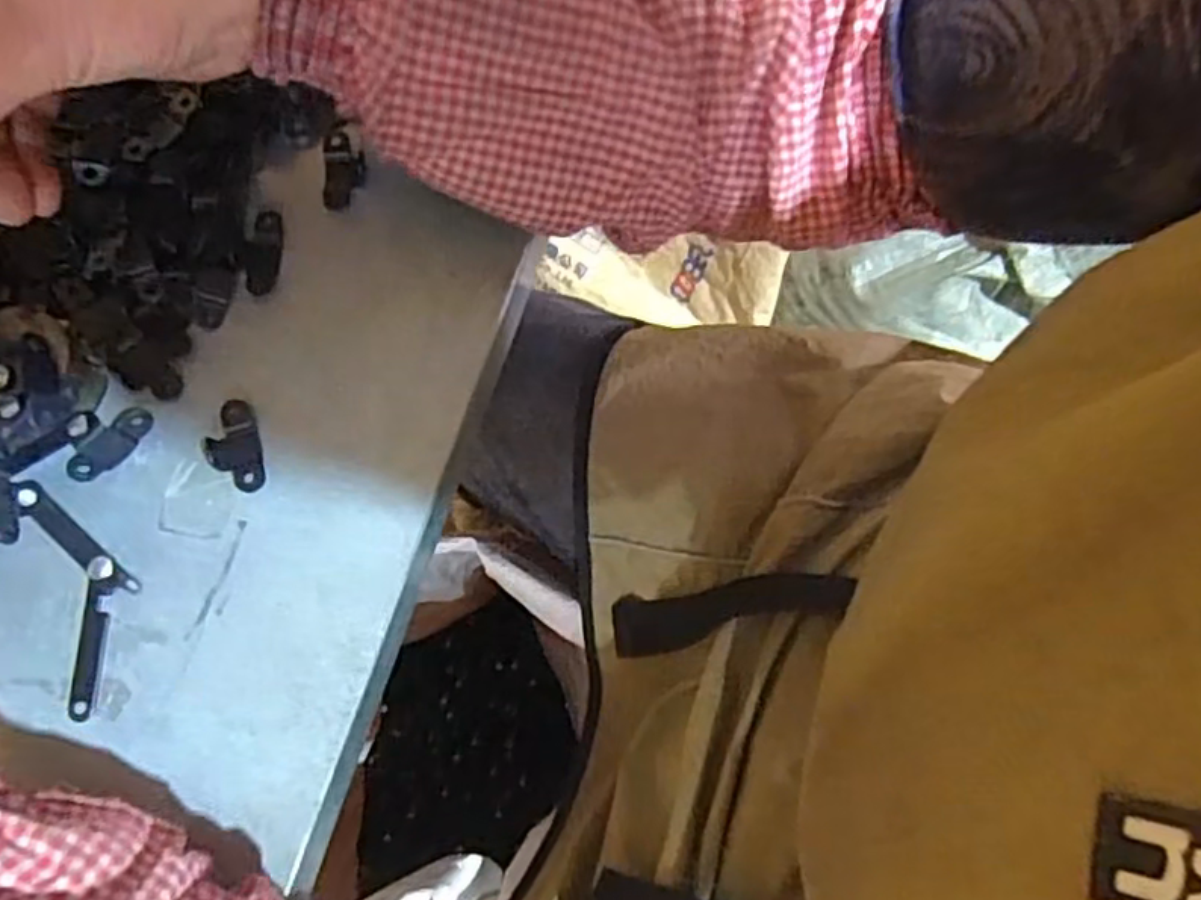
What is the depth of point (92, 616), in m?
0.30
